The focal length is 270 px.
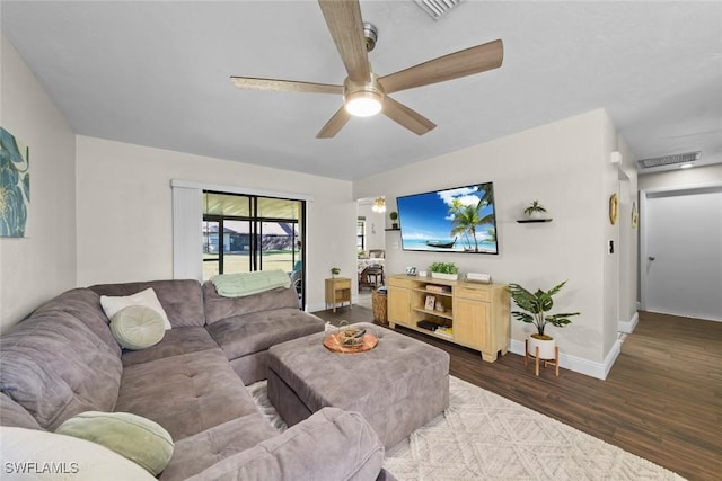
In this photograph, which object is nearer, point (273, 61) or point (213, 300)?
point (273, 61)

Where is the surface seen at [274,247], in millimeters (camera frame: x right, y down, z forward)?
(-1554, 122, 4801)

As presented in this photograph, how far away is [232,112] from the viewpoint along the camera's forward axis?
2.54 meters

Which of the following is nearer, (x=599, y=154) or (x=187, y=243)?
(x=599, y=154)

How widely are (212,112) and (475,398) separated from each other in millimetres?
3453

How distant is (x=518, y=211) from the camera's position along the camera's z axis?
10.1 ft

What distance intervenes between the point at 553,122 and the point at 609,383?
2.55 meters

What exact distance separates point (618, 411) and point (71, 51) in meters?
4.57

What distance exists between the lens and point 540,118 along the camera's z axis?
2.68 meters

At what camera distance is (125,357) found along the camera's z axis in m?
1.93

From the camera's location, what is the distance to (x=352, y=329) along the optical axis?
90.9 inches

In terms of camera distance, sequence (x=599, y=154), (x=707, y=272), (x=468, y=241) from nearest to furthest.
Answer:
1. (x=599, y=154)
2. (x=468, y=241)
3. (x=707, y=272)

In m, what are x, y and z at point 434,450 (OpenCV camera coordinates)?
(0.46, 1.31, 1.66)

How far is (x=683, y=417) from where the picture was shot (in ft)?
6.39

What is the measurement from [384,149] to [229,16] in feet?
7.71

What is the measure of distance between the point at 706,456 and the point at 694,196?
464 cm

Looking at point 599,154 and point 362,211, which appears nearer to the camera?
point 599,154

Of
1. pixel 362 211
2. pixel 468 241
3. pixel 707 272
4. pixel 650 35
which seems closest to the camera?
pixel 650 35

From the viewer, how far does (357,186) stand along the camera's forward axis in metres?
5.35

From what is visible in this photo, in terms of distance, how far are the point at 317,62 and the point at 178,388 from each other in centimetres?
220

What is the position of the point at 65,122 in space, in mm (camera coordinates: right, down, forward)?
(-2972, -1193, 2686)

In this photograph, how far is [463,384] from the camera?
2.38 metres

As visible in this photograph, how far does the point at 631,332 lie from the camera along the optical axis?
366 centimetres
